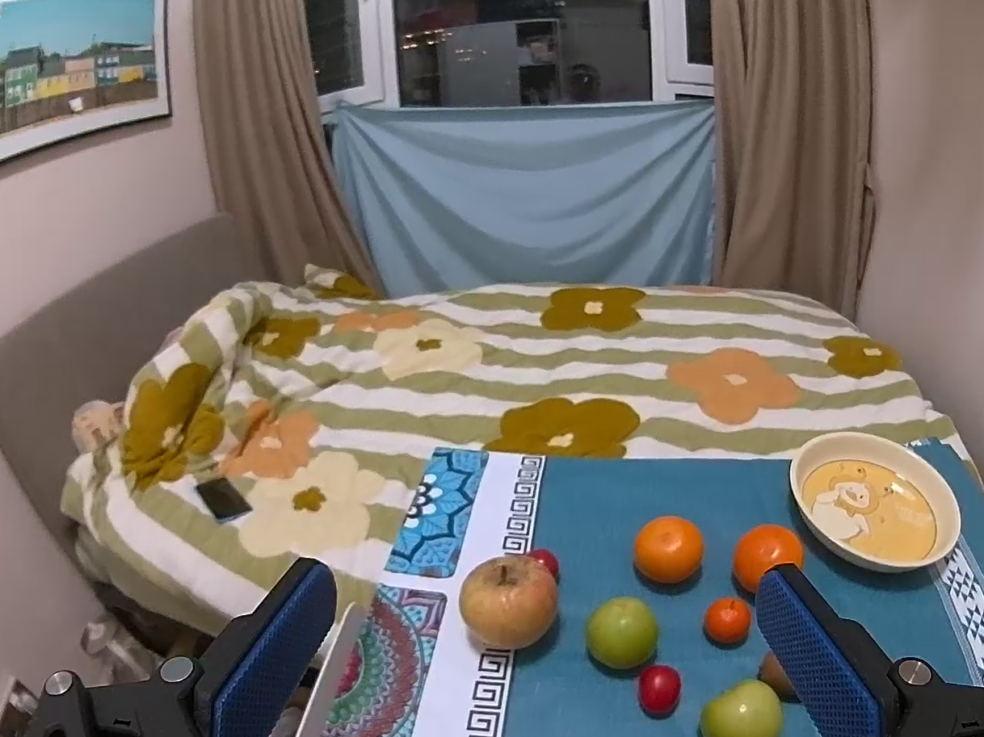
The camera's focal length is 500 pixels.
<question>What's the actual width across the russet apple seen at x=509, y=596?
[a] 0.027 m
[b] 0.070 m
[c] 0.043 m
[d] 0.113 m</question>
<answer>b</answer>
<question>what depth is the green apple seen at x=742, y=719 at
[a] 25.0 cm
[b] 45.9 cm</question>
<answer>a</answer>
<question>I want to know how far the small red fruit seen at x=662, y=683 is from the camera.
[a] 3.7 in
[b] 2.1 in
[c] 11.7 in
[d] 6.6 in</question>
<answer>c</answer>
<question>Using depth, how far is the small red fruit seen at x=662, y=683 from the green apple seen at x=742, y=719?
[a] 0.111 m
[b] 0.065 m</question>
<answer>b</answer>
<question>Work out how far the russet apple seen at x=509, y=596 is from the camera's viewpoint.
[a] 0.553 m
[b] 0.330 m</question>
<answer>b</answer>
